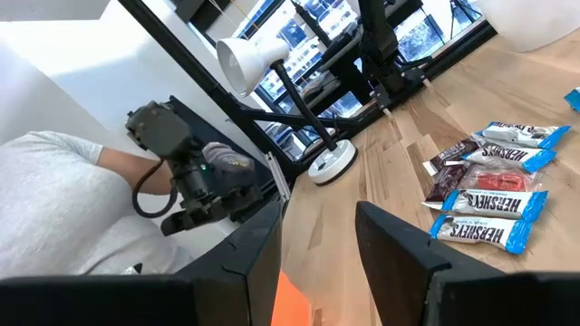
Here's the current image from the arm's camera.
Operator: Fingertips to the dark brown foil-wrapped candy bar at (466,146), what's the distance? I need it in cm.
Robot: 34.5
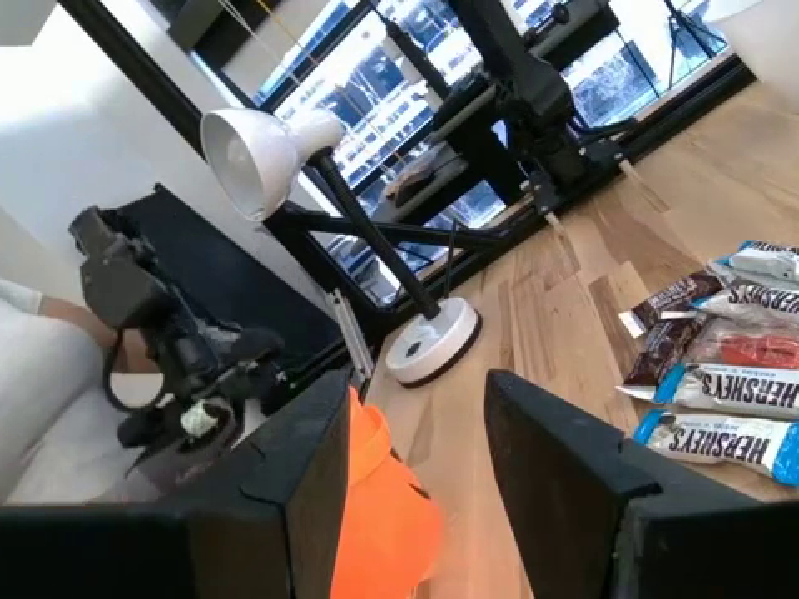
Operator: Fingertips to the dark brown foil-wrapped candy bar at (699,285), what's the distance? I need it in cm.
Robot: 34.8
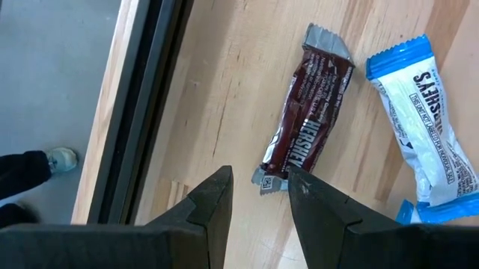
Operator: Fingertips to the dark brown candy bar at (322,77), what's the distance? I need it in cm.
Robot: 5.8
